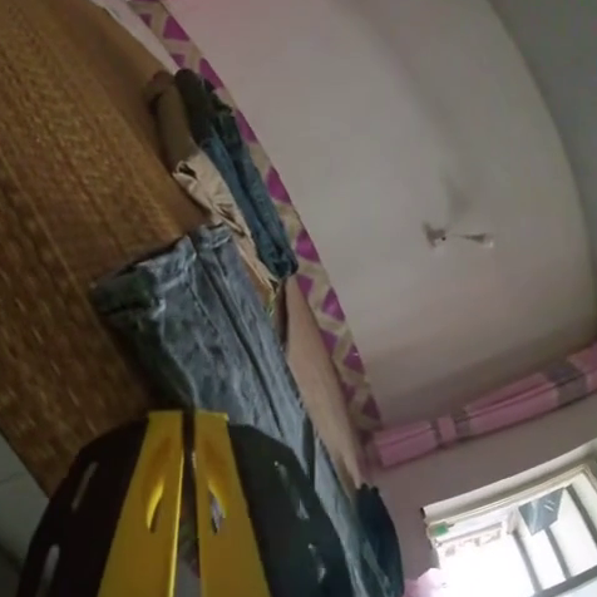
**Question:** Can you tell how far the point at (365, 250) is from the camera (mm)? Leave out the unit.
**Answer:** 2464

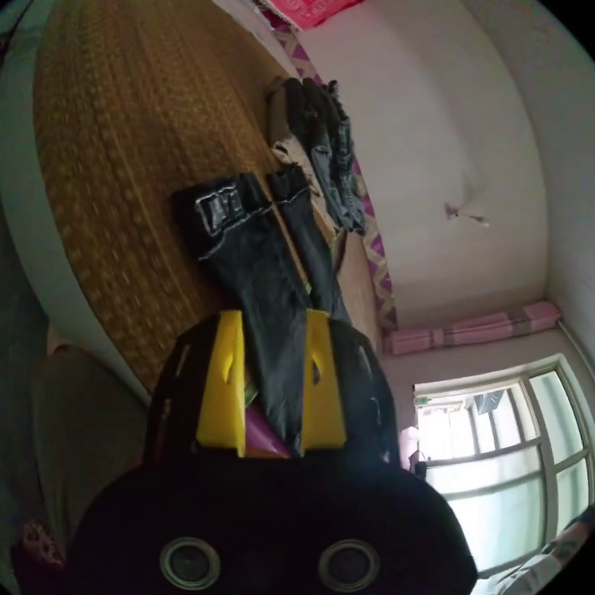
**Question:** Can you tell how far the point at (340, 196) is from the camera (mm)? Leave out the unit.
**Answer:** 587

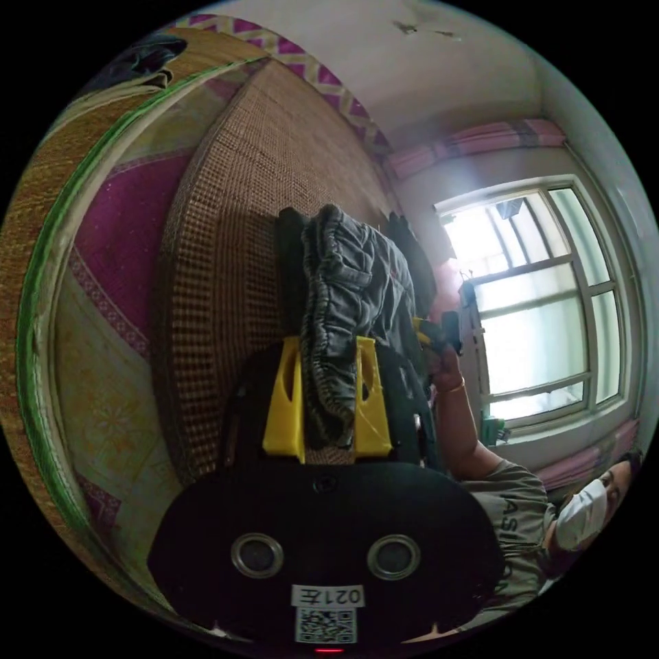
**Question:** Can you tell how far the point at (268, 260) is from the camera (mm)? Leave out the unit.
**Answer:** 179

